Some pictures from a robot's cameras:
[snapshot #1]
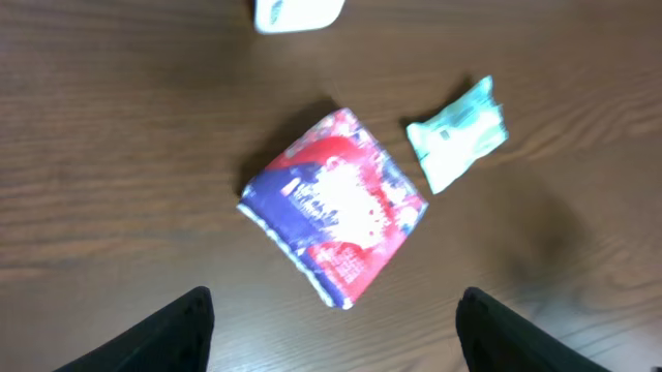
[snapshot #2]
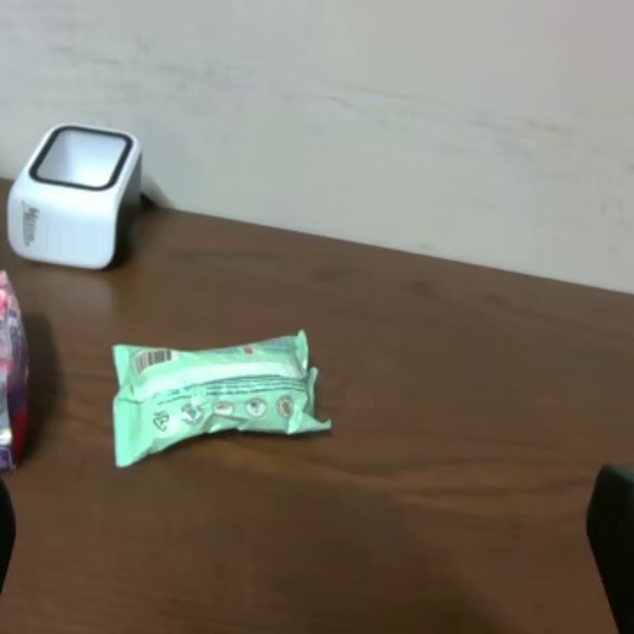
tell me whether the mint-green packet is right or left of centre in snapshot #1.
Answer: Right.
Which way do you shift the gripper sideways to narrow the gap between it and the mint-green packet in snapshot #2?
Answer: Left.
